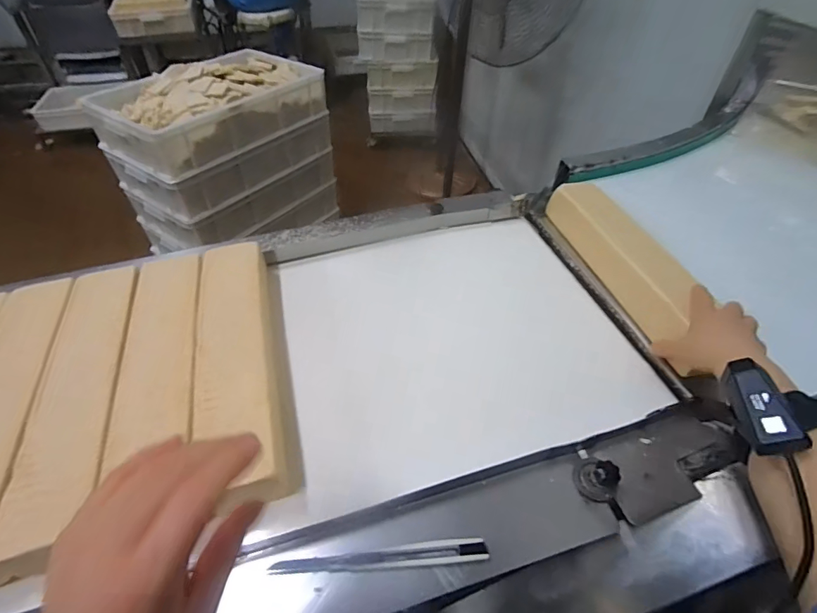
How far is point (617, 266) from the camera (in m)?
0.58
